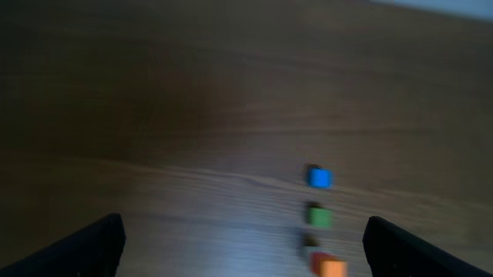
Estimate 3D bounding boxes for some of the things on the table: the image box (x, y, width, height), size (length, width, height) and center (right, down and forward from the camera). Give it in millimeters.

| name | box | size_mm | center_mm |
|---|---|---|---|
| blue cube | [310, 169, 22, 20] | [29, 28, 25] | [117, 67, 408] |

